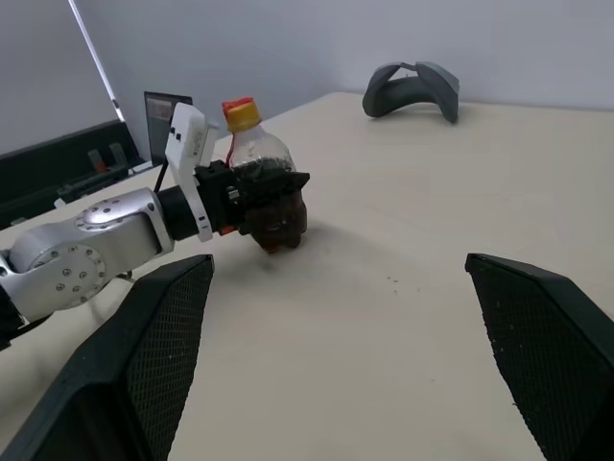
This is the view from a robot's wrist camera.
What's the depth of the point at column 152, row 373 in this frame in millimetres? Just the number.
65
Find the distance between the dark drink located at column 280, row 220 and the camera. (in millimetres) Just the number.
366
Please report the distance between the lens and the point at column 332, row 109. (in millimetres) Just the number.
783
